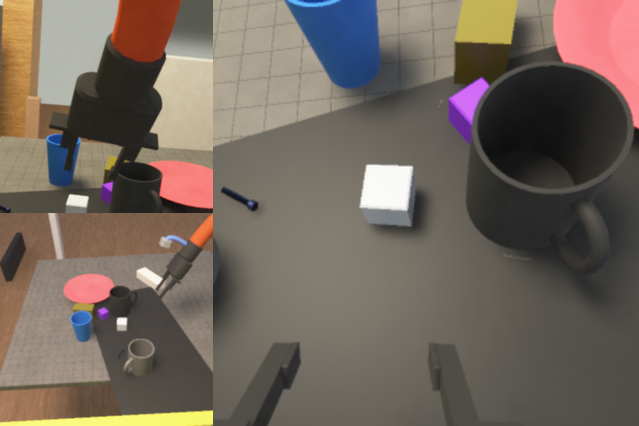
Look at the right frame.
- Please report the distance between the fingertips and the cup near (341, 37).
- About 10.1 inches.
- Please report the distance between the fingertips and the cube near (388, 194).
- About 6.4 inches.
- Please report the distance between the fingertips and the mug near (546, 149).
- About 9.3 inches.
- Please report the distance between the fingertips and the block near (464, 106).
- About 9.0 inches.
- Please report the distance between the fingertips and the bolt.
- About 9.4 inches.
